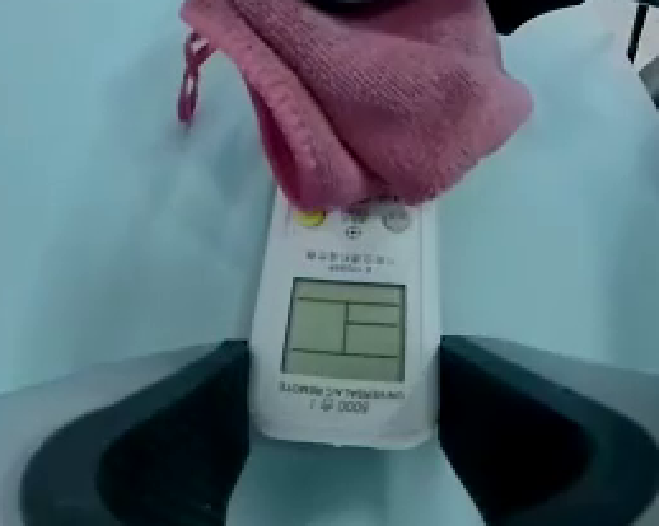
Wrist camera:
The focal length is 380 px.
- What distance separates the slim white remote control at (344,313) from the camera?
- approximately 8.1 cm
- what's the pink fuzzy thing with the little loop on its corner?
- a cloth or small towel
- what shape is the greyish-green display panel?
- it's a rectangle.
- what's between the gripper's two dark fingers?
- it has the end of a white remote control between its fingers.
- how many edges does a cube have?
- twelve
- How far is the slim white remote control at (344,313) from point (416,501)?
- approximately 6.6 cm
